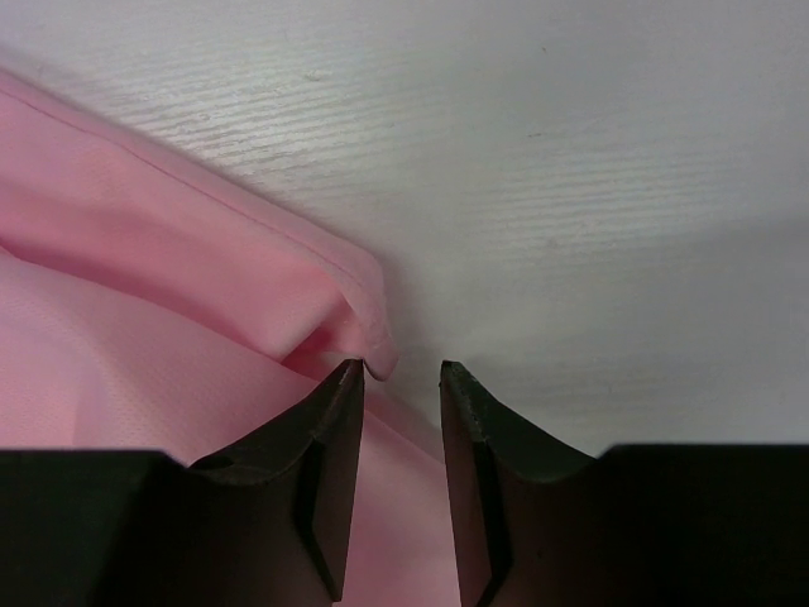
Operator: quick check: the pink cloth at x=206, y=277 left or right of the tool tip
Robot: Left
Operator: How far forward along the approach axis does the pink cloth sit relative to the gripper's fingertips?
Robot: About 0.9 inches
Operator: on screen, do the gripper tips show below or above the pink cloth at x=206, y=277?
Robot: Below
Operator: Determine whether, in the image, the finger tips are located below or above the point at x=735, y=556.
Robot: Above
